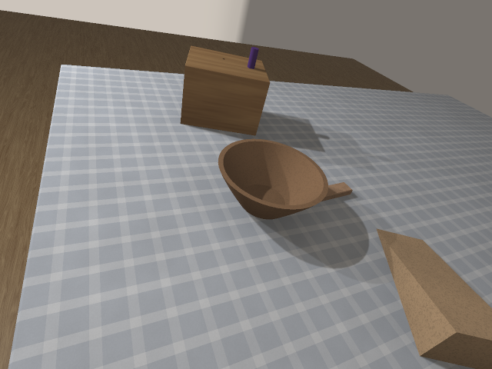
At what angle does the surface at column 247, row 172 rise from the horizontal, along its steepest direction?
approx. 55°
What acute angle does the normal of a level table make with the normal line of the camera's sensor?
approx. 52°
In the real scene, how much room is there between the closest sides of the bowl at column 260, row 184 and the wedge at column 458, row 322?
approx. 8.0 centimeters
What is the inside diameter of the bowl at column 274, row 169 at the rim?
approx. 9.7 centimeters
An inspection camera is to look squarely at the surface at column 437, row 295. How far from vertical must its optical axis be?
approx. 17°
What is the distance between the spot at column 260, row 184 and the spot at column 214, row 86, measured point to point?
approx. 13.9 centimeters
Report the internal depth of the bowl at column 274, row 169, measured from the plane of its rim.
approx. 3.9 centimeters
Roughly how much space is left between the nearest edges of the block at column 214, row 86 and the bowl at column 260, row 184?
approx. 8.2 centimeters
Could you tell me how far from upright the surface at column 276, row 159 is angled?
approx. 33°
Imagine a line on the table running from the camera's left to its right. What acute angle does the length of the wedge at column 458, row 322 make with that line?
approx. 83°
